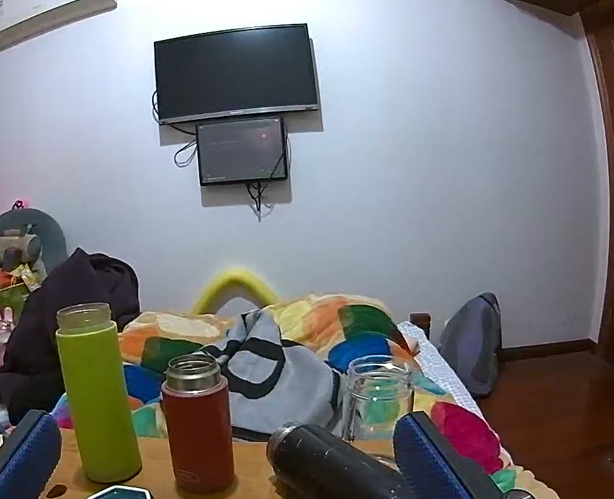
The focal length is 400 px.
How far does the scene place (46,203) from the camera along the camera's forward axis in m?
1.799

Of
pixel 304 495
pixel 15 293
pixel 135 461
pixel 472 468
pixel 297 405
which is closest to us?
pixel 472 468

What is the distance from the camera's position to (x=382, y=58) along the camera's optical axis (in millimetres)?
1809

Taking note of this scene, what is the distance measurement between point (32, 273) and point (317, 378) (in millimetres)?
1635

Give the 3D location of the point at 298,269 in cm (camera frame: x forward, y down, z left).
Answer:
(191.7, 9.5, 4.2)

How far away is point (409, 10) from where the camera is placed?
70.17 inches

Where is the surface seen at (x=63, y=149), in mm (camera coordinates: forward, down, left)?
(1774, -579, 1244)

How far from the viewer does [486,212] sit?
1920 millimetres

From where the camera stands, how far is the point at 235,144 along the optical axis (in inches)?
69.45

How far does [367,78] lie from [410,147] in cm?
39.2

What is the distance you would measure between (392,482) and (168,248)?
1.796 metres

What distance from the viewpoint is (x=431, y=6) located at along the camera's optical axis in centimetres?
178.3

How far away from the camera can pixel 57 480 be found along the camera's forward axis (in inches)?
11.86

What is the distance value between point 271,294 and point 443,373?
1.083m

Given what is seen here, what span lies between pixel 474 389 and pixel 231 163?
4.978 feet

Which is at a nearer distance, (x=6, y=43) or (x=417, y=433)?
(x=417, y=433)

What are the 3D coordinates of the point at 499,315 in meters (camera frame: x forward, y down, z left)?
(1.760, 0.279, -0.947)

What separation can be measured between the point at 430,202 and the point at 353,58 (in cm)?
78.8

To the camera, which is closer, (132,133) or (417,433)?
(417,433)

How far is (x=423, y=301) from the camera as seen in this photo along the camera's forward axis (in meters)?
1.960

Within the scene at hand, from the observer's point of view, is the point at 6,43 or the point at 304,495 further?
the point at 6,43

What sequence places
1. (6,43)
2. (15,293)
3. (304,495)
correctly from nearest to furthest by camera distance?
(304,495) → (15,293) → (6,43)

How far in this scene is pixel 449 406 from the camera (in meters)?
0.599
